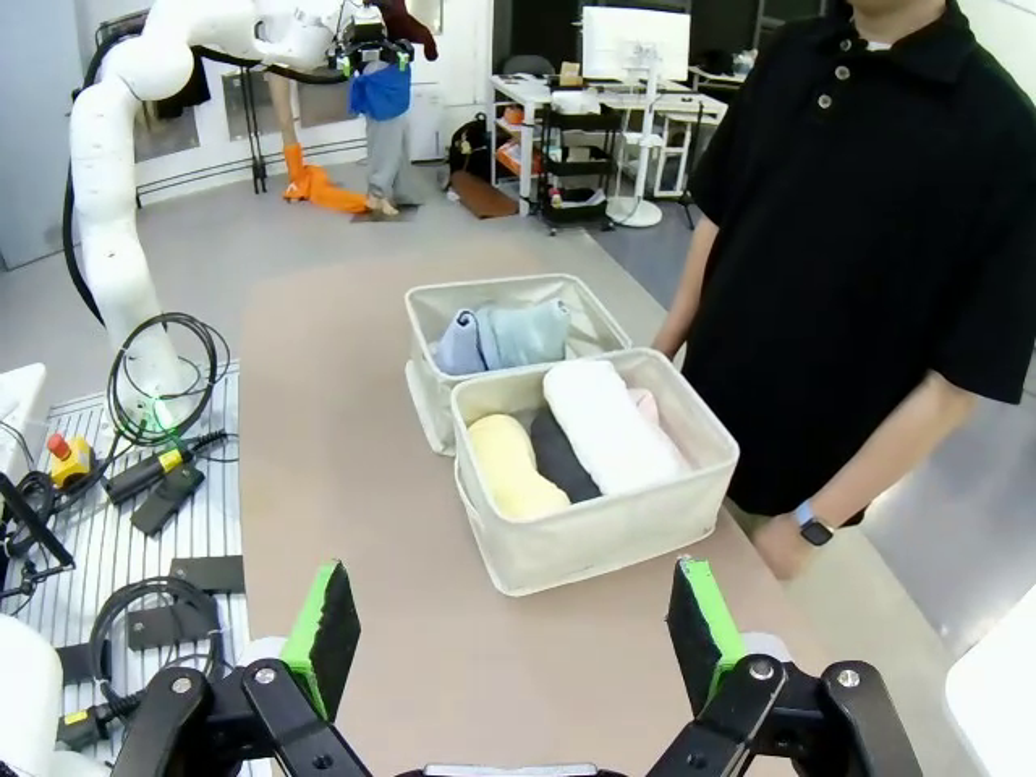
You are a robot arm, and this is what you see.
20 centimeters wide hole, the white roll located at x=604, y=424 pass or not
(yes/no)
yes
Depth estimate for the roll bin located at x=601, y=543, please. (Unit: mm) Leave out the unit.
604
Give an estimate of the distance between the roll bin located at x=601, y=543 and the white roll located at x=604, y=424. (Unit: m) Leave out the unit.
0.135
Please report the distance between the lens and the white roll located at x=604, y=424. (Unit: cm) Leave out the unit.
65.9
